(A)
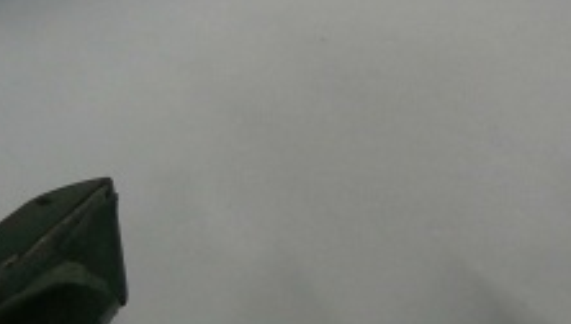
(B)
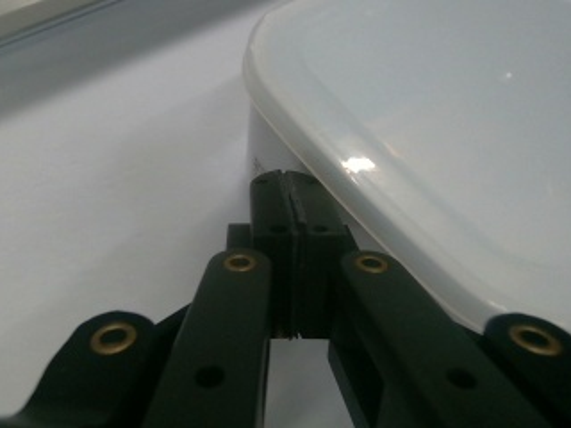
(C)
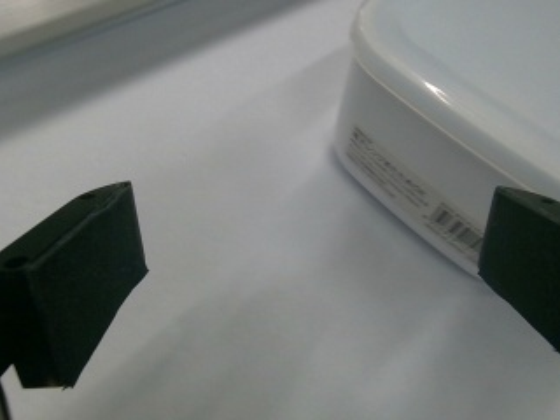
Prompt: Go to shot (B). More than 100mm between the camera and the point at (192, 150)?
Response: yes

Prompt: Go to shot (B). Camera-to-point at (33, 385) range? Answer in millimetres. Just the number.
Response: 115

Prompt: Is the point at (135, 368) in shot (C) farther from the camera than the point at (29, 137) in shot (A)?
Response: no

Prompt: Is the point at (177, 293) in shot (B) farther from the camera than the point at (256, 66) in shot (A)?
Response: no

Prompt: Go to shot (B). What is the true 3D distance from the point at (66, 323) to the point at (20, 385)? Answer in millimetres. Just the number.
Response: 22

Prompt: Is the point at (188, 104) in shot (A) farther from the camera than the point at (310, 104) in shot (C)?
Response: no

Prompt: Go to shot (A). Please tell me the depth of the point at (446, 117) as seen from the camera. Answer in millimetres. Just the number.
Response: 150

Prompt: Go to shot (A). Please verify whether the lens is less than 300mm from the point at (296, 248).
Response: yes

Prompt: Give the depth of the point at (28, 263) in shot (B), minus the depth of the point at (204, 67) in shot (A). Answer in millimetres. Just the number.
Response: -29

